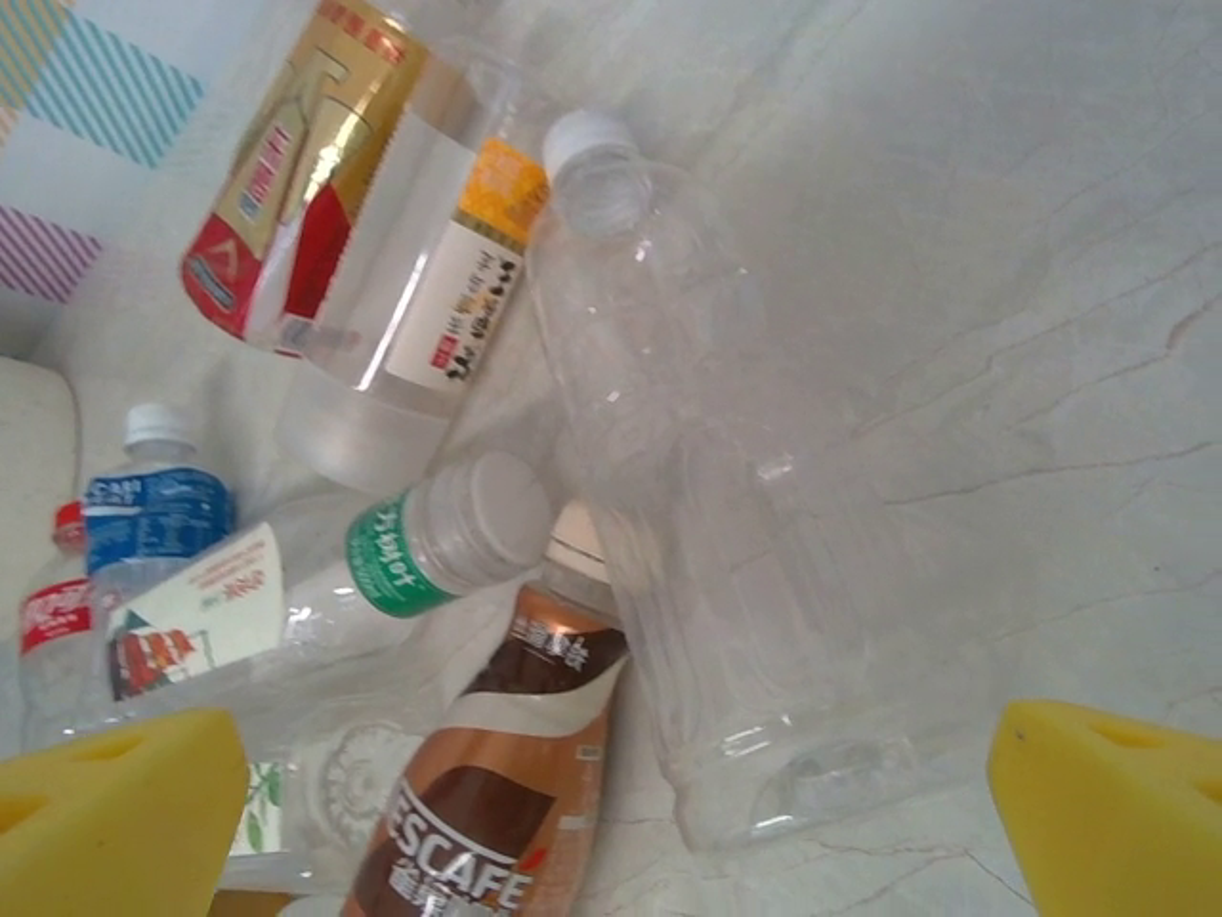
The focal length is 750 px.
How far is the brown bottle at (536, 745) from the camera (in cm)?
20.8
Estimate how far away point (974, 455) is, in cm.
17.8
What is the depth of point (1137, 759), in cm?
7.3
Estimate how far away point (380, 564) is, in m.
0.23
